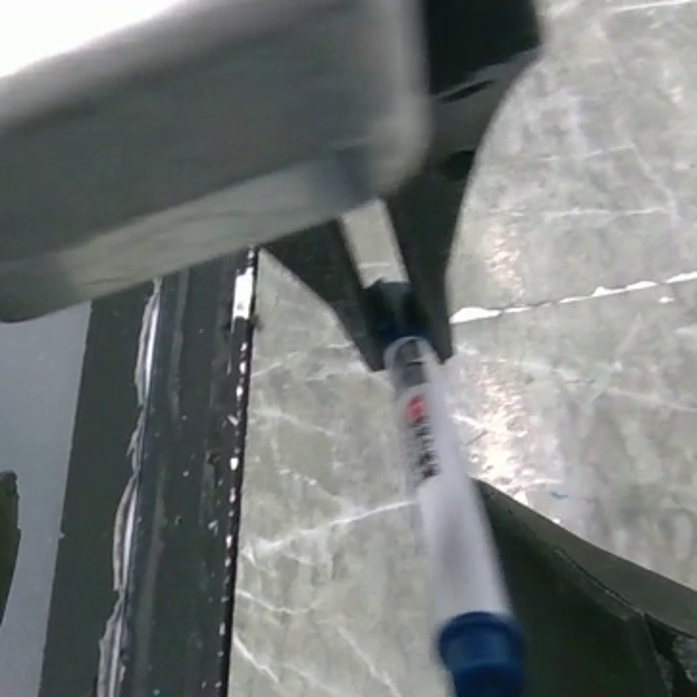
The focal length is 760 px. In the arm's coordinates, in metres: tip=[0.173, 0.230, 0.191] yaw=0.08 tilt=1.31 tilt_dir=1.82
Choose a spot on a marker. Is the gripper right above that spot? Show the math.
Marker: pixel (439, 486)
Spot straight below the gripper: (498, 605)
Gap right in the picture ≈ 0.045 m (as if seen from straight overhead; perspective puts the point's pixel left of the landing spot)
Gap up in the picture ≈ -0.007 m (as if seen from straight overhead; perspective puts the point's pixel above the landing spot)
Picture right, in the arm's axes = (cos(yaw), sin(yaw)) = (cos(0.08), sin(0.08)) = (0.997, 0.080)
Picture up, in the arm's axes = (-sin(yaw), cos(yaw)) = (-0.080, 0.997)
Move = gap right × picture right + gap up × picture up = 0.045 × (0.997, 0.080) + (-0.007) × (-0.080, 0.997) = (0.045, -0.003) m
Target = tip + move = (0.173, 0.230) + (0.045, -0.003) = (0.218, 0.227) m
Distance to move = √(0.045² + (-0.003)²) = 0.045 m
Lined up (within 0.02 m)? 0.045 ≥ 0.02, so no
